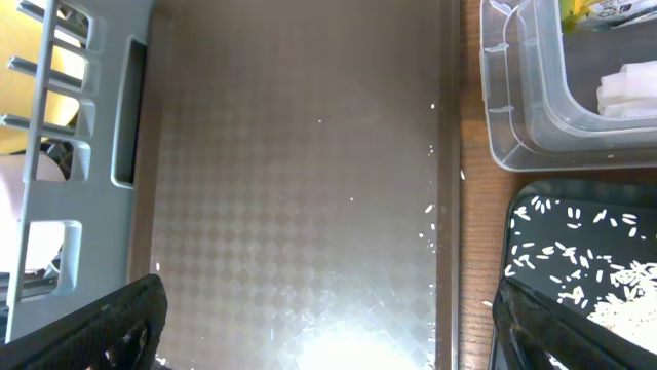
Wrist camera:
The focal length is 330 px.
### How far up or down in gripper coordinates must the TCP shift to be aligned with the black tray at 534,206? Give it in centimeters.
Down by 3.5 cm.

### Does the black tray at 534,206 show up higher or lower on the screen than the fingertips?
Higher.

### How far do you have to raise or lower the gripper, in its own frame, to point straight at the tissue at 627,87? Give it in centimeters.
Up by 4.2 cm.

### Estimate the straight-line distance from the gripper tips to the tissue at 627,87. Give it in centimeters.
21.9 cm.

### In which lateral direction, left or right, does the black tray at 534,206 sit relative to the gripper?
Right.

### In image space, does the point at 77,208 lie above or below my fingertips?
Above.

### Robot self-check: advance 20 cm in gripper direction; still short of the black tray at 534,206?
No.

